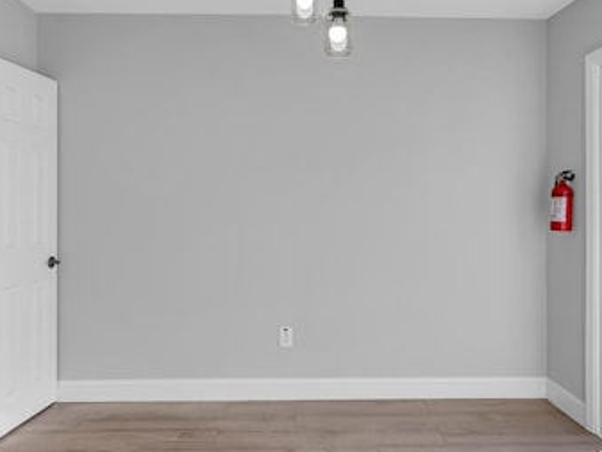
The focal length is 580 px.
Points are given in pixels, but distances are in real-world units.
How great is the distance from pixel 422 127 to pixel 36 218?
2.47m

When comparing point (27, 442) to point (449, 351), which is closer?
point (27, 442)

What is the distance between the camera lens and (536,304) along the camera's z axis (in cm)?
383

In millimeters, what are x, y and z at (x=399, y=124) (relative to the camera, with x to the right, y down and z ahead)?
(645, -673, 3751)

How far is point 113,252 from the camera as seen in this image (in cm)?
375

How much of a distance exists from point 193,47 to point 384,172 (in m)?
1.49

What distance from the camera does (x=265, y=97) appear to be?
3729 mm

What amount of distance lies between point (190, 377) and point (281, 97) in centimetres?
191

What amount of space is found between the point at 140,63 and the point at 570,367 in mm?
3290

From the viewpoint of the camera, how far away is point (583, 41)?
3299 millimetres

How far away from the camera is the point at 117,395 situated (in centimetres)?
378

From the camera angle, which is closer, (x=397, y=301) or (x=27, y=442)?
(x=27, y=442)

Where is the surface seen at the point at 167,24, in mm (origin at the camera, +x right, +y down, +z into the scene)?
(-871, -1315, 3683)

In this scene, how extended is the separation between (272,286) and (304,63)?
1474 mm

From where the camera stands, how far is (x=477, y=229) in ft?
12.4

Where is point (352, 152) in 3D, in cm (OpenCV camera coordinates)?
(34, -48, 376)

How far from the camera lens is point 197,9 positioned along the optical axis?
3585 millimetres

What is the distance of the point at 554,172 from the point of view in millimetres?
3701

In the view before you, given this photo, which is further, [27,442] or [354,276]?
[354,276]

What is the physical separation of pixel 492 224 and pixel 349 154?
3.43 ft

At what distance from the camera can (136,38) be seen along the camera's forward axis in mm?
3686
